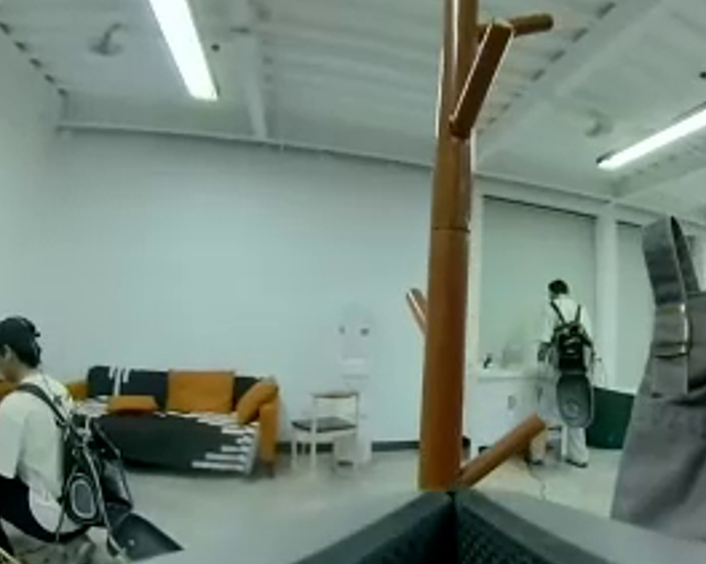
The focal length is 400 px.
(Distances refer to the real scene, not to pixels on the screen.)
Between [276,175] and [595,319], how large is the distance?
14.263ft

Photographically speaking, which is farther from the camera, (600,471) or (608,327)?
(608,327)

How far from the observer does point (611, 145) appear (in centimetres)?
368.5

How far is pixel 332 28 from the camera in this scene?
278.3 centimetres

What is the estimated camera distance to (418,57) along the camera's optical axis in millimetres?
2998

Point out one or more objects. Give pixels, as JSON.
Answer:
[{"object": "coat stand", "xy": [458, 153]}, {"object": "bag", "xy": [688, 477]}]

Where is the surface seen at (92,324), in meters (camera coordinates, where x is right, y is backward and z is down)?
(-2.667, -3.971, 0.409)

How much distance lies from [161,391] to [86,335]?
996mm

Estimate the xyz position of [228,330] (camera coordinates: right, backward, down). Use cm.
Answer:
(-125.8, -412.9, 47.5)

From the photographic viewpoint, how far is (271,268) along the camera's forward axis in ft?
13.881

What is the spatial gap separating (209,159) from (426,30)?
8.581ft

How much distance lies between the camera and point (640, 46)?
2190mm

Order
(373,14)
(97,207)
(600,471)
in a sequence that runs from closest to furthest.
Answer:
1. (373,14)
2. (600,471)
3. (97,207)

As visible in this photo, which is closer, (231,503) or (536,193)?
(231,503)

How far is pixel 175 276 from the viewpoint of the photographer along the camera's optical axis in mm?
4128

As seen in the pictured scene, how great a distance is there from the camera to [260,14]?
2.699m

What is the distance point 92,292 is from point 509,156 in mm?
4747

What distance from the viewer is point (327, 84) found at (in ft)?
11.595
